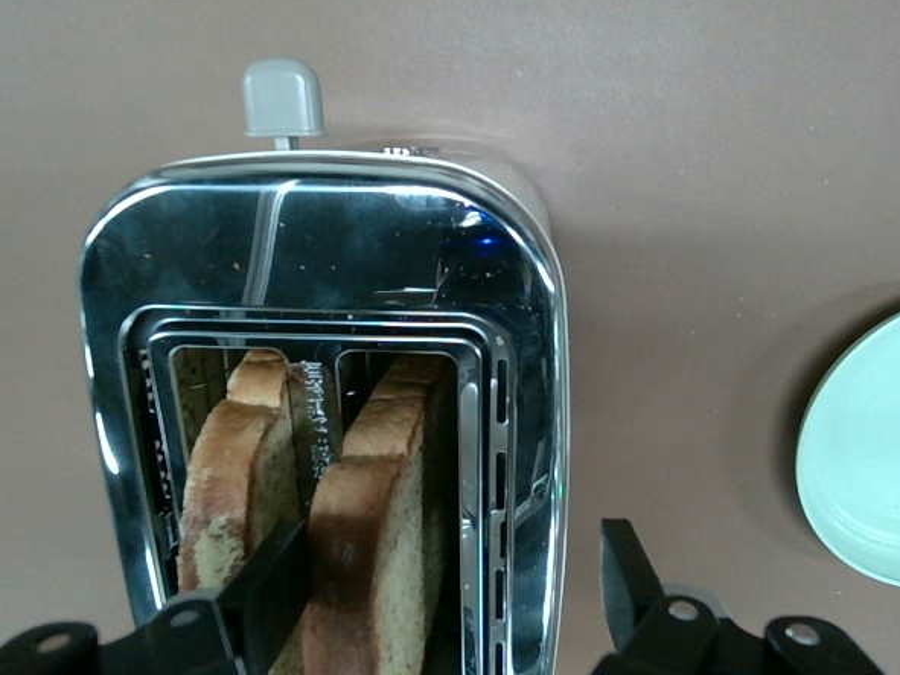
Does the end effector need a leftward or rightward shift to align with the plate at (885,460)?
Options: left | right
right
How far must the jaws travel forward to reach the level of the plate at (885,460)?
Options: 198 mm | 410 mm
198 mm
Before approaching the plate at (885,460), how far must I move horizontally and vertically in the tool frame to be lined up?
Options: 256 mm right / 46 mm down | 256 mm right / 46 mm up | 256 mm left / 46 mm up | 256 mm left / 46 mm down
256 mm right / 46 mm down
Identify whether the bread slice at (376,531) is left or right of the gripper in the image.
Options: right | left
left
